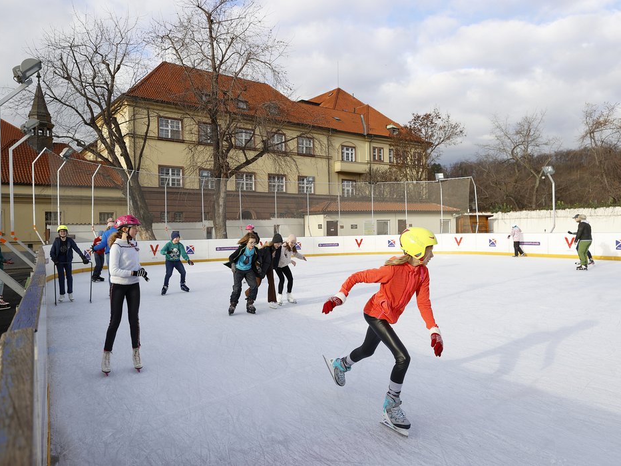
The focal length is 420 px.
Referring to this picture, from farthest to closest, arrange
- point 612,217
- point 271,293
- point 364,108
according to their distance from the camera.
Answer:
point 364,108 → point 612,217 → point 271,293

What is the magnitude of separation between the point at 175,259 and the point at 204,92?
49.9ft

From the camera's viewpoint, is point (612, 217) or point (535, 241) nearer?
point (535, 241)

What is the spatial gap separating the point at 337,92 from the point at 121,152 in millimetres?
30292

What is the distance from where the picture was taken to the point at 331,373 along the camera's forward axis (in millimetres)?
3942

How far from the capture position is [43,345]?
3109 mm

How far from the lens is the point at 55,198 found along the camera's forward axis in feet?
49.3

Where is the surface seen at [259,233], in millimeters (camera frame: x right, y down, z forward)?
(-2478, 17, 20629)

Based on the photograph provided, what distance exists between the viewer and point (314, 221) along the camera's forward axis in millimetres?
21810

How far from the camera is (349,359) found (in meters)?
3.82

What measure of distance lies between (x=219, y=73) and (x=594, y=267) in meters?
18.8

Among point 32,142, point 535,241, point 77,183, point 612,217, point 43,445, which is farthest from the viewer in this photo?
point 32,142

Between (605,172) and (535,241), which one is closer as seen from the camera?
(535,241)

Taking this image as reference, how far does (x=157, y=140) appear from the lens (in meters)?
29.0

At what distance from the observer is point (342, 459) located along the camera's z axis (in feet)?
9.25

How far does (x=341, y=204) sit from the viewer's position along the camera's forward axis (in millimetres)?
22426

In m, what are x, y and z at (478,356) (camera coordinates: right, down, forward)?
(1.94, 1.43, 4.97)

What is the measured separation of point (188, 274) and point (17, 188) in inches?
995

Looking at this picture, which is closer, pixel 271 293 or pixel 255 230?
pixel 271 293

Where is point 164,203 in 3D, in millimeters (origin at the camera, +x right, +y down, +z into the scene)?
(-6239, -1260, 17888)

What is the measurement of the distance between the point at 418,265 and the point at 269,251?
4.82m

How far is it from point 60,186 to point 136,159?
13.1 m

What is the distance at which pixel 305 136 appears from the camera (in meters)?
25.6
